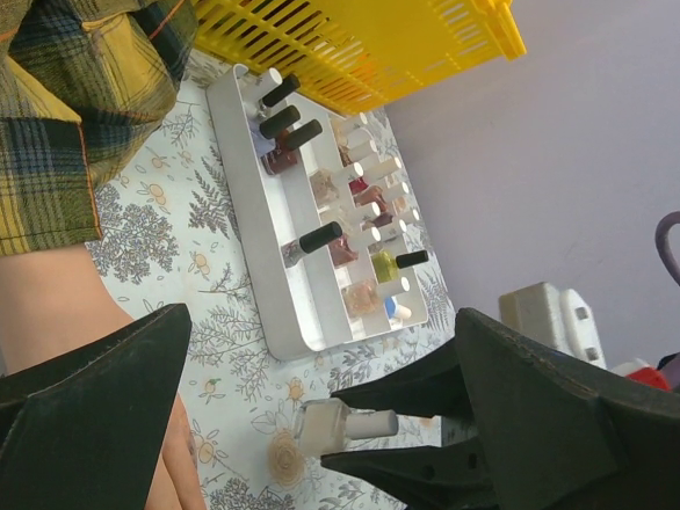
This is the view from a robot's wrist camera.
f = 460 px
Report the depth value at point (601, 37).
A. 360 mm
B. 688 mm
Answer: B. 688 mm
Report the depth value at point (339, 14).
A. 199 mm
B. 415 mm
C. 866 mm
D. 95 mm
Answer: B. 415 mm
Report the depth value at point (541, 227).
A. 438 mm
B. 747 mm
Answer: B. 747 mm
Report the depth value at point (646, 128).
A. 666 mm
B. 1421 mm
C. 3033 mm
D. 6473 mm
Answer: A. 666 mm
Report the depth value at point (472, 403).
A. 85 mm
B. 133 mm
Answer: B. 133 mm
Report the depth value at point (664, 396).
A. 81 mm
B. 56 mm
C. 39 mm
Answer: A. 81 mm
